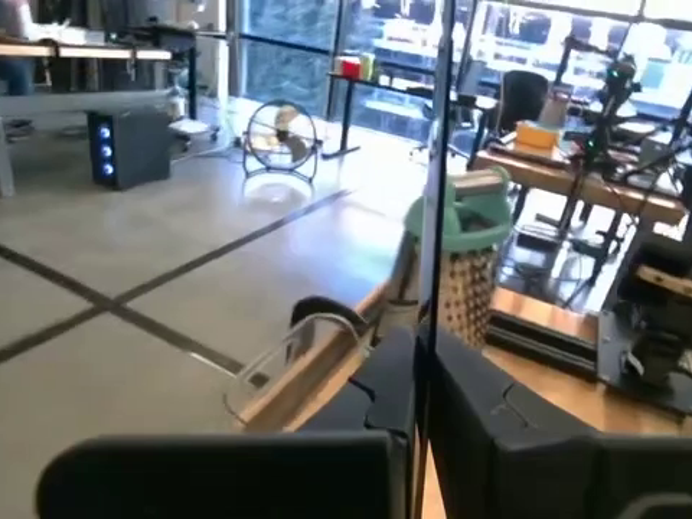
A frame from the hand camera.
Estimate how far from the lens point x=105, y=162 is. Tell me briefly. Answer: Close to 10.3 ft.
What depth would a depth sensor at the camera report for point x=684, y=43? Tell me briefly. Answer: Looks like 10.6 ft.
closest to cam between point x=464, y=304 and point x=61, y=193? Tell me briefly. Answer: Closer: point x=464, y=304
